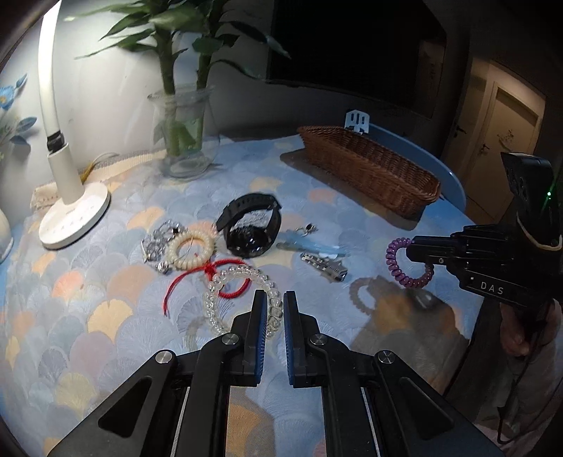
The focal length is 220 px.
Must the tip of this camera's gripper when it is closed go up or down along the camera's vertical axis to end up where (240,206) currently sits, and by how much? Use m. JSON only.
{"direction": "up", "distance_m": 0.068}

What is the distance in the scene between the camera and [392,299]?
21.1 centimetres

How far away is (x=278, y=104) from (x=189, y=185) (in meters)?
0.341

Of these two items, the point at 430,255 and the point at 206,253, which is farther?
the point at 206,253

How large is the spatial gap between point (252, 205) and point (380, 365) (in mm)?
178

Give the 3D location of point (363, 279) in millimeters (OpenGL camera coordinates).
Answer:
(98, -45, -230)

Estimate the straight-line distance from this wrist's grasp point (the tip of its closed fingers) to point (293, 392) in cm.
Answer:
8.8

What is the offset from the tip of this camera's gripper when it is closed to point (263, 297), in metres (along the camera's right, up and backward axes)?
(-0.007, 0.004, 0.017)

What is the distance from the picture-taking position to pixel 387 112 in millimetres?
713

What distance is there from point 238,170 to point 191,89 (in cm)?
17.6

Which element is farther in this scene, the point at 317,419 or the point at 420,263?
the point at 420,263

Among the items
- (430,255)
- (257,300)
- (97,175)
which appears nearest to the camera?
(257,300)

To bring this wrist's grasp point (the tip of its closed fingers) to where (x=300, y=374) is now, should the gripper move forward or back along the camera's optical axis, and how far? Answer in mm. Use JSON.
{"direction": "back", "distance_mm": 65}

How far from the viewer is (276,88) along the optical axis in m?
0.450

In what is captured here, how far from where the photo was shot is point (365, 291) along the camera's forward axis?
0.218 metres

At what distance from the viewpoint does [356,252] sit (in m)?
0.258

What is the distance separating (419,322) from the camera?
0.191 m

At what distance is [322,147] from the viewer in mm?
362

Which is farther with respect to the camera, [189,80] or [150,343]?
[189,80]

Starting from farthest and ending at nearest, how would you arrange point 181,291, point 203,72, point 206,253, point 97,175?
point 97,175 > point 203,72 > point 206,253 > point 181,291

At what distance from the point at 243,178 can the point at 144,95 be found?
0.931 ft

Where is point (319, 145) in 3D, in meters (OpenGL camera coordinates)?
(0.078, 0.174, -0.365)

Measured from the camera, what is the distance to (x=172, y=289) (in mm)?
196

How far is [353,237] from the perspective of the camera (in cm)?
27.9

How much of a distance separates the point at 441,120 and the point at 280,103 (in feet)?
4.332

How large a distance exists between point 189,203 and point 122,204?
122mm

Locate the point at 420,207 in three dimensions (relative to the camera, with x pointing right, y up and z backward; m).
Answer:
(0.232, 0.052, -0.293)
